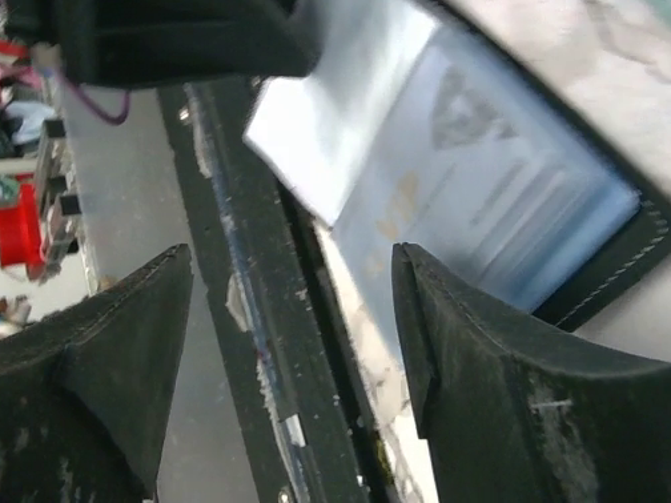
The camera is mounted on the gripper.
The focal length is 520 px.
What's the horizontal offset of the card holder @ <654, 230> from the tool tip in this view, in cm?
8.4cm to the right
